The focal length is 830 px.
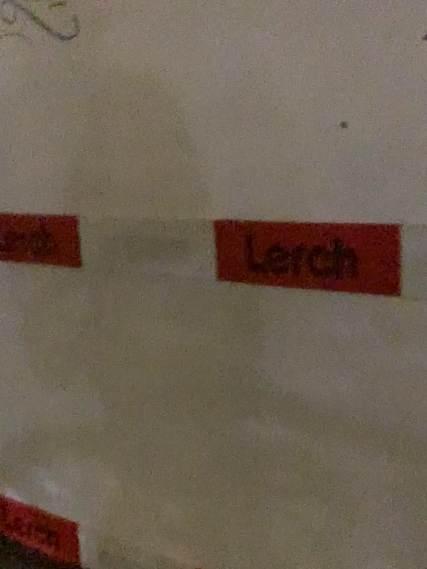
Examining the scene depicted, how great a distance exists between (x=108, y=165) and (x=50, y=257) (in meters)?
0.38

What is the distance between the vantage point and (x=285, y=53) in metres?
1.81

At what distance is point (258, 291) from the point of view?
1.98 m

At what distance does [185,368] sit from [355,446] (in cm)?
53

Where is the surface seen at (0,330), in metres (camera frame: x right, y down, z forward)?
(-0.69, 0.15, 2.70)

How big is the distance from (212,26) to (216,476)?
1.13 m

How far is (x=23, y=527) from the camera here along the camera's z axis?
9.12 ft

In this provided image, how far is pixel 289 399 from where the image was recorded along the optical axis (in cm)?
197

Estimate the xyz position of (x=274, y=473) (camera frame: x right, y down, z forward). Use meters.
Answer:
(0.15, 0.48, 2.05)

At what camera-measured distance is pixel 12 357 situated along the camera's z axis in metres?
2.69

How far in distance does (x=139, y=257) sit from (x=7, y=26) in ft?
2.57

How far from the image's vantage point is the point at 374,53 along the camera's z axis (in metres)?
1.68

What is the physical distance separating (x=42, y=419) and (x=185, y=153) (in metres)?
1.07

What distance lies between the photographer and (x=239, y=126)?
193 centimetres

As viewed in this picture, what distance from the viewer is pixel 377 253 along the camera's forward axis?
5.65 ft

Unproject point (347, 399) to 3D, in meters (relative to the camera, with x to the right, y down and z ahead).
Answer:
(0.31, 0.26, 1.87)

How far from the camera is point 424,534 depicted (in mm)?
1789
